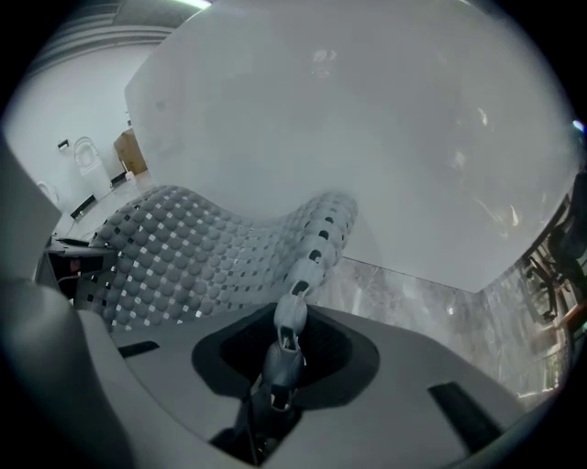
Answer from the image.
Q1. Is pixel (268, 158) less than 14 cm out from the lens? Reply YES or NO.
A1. NO.

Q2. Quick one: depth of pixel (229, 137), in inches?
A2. 9 in.

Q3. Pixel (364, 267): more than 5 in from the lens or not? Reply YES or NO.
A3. YES.

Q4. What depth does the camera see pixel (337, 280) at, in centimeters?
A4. 29 cm.

